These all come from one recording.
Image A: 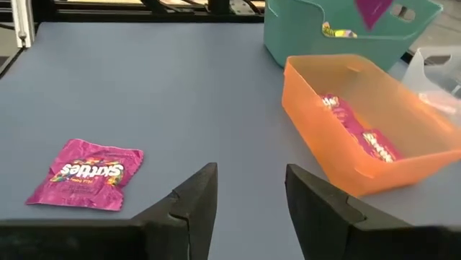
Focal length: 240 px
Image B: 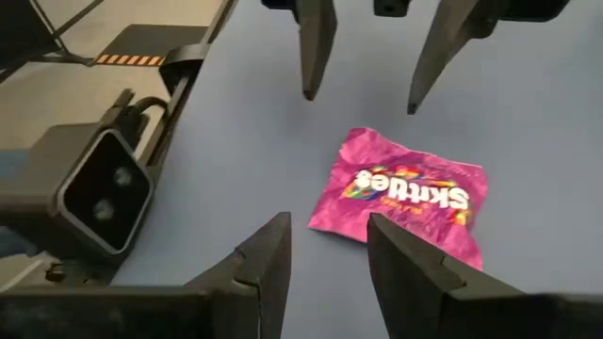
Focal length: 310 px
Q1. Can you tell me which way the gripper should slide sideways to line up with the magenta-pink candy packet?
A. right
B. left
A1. A

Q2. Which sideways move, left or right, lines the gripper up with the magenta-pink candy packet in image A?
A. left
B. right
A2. A

